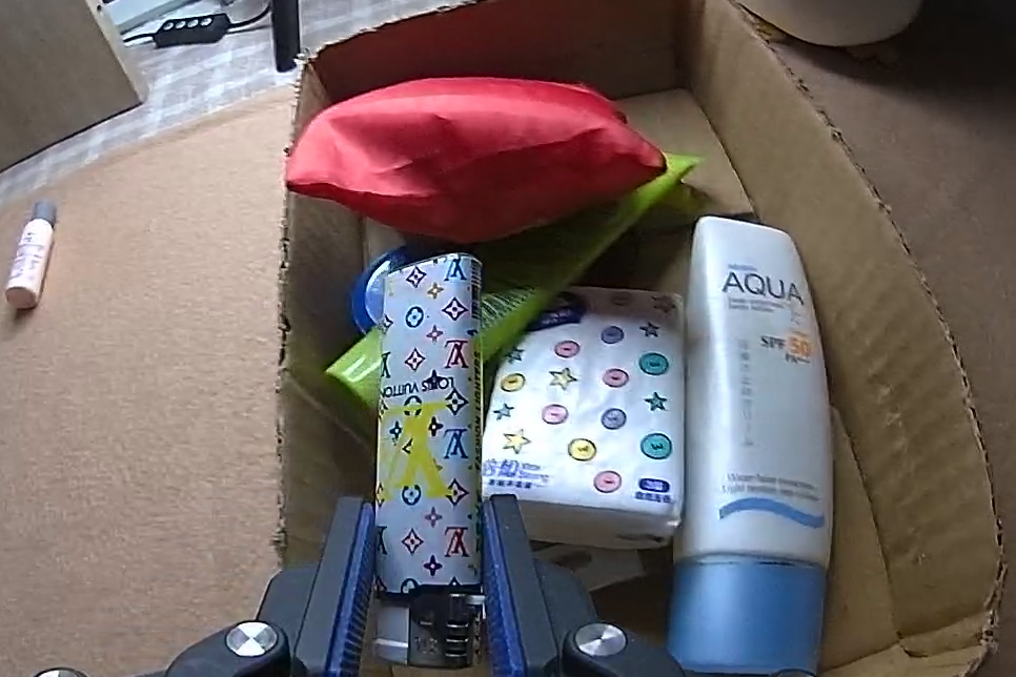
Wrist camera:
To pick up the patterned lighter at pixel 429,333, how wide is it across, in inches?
approx. 0.7 inches
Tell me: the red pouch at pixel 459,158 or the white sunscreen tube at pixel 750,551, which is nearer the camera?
the white sunscreen tube
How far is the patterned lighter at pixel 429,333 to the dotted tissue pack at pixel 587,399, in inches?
approx. 2.6 inches
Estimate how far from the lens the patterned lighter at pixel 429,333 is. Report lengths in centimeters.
approx. 11.8 centimeters
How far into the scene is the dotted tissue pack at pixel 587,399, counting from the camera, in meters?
approx. 0.166 meters
